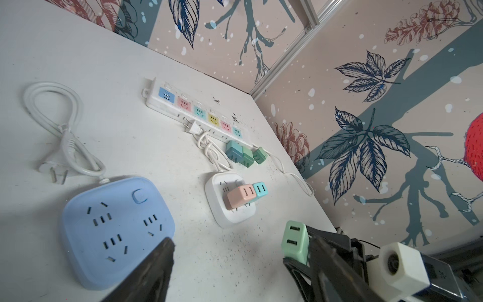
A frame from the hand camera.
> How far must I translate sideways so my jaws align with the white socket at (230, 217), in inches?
0.6 inches left.
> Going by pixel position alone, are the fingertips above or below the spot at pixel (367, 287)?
Above.
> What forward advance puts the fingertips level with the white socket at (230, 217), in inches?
6.2 inches.
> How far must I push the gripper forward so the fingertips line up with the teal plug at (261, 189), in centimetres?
20.3 centimetres.
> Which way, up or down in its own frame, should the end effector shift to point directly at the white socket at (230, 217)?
Down.
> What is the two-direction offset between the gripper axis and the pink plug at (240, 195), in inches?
0.1 inches right and 4.3 inches down.
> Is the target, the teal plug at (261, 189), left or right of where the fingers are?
Right.
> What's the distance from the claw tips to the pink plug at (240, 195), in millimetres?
195 millimetres.
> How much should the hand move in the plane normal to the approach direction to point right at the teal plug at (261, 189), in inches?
1.8 inches right and 5.2 inches down.
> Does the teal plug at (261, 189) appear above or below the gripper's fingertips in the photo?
Above.
